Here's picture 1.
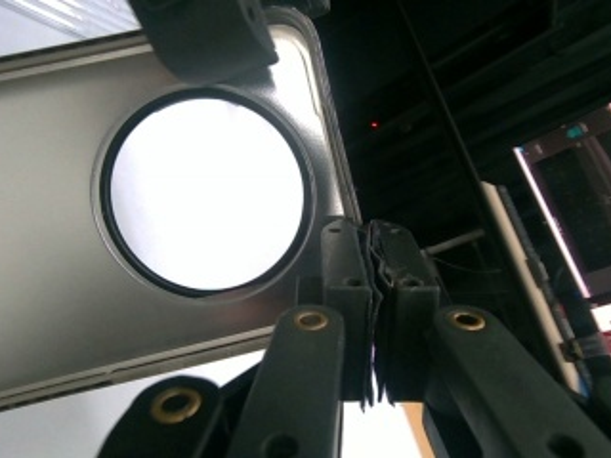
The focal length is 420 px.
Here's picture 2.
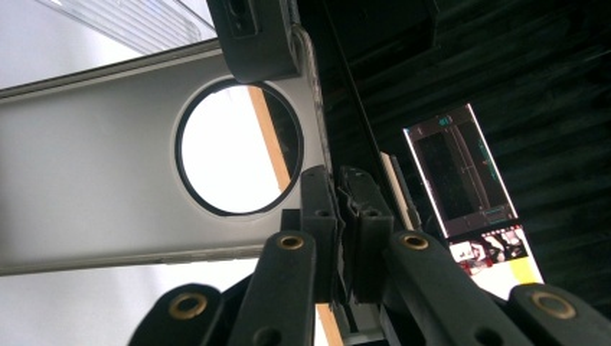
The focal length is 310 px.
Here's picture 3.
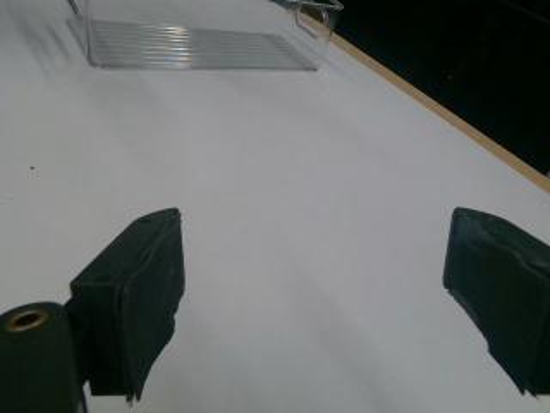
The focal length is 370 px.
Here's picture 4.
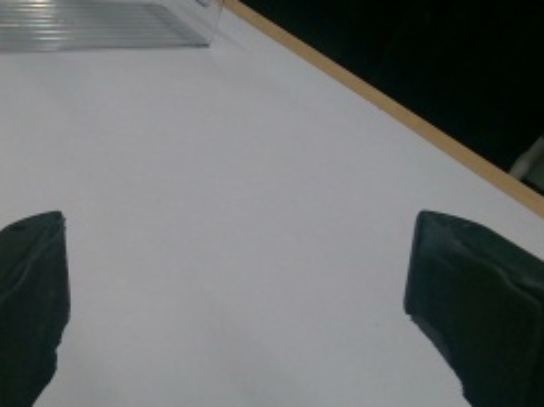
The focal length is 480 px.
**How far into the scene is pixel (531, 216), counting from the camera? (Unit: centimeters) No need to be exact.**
41 cm

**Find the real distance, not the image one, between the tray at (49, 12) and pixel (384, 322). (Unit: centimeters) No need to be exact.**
34 cm

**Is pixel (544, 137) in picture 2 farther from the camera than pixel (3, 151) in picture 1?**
yes

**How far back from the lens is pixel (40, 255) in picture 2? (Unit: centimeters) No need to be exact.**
14 cm

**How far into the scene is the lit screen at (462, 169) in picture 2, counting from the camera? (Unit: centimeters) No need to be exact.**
157 cm

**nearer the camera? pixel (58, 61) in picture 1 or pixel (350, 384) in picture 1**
pixel (350, 384) in picture 1

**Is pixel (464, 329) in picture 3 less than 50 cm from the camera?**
yes

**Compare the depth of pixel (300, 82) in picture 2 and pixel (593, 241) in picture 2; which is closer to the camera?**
pixel (300, 82) in picture 2

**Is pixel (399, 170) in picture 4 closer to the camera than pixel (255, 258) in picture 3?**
no

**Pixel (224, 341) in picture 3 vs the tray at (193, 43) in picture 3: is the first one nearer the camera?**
yes

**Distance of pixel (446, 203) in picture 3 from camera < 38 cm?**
yes

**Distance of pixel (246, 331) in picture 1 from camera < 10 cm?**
no

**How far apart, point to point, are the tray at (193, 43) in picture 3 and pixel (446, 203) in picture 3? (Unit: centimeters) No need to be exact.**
29 cm

